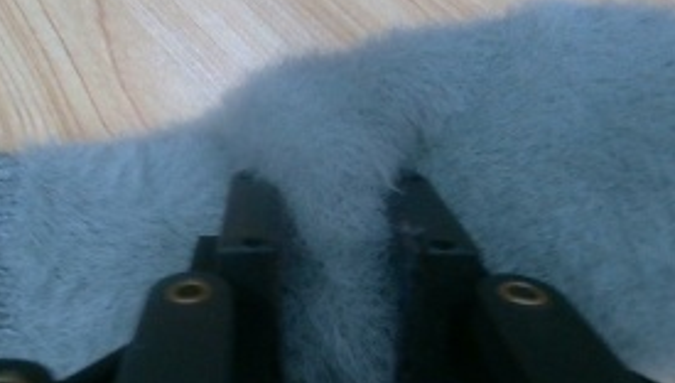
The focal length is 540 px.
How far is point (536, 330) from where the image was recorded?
6.7cm

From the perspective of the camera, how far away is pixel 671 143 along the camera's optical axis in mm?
111

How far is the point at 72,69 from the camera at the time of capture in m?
0.134

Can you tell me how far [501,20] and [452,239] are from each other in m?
0.074

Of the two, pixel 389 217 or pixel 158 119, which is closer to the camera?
pixel 389 217

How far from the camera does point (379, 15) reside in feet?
0.503

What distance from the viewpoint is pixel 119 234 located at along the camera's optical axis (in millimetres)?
93

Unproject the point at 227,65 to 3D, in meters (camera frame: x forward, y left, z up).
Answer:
(0.141, 0.030, 0.034)

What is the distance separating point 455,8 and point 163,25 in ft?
0.273

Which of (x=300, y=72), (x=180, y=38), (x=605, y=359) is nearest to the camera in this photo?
(x=605, y=359)

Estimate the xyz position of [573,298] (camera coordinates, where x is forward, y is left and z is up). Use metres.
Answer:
(0.100, -0.041, -0.019)

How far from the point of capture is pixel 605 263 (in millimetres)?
102

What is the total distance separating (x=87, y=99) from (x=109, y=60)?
0.013 m

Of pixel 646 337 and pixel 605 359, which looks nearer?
pixel 605 359

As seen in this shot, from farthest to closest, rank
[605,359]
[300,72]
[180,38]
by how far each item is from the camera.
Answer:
[180,38]
[300,72]
[605,359]

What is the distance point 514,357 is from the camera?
62 millimetres

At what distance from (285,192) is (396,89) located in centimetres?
3.4

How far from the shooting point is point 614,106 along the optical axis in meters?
0.117

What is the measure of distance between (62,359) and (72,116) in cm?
6.7

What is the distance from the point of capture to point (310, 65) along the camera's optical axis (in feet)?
0.382

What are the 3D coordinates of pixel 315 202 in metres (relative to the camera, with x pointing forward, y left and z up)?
(0.094, 0.004, -0.002)

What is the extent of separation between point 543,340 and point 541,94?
0.067 meters
